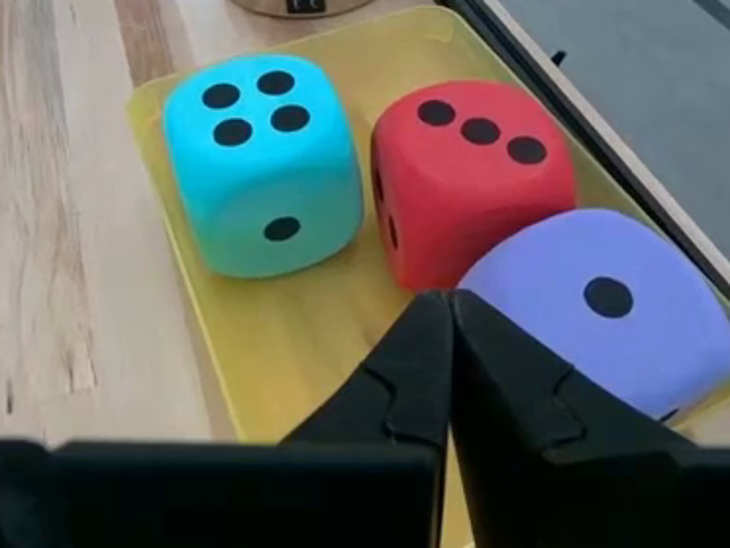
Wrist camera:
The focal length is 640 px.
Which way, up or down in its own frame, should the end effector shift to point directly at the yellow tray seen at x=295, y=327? down
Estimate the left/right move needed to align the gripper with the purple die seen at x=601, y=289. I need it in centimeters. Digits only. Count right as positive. +6.6
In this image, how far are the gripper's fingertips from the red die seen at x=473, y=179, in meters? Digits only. 0.157
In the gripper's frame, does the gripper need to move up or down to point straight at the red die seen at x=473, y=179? down
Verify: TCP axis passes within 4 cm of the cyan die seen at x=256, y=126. no
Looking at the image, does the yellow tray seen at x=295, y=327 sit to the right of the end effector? no
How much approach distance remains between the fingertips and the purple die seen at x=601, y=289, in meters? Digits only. 0.108
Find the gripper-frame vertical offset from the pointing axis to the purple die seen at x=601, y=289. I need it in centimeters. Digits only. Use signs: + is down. +5.3
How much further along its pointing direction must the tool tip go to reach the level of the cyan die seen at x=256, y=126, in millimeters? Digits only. 177
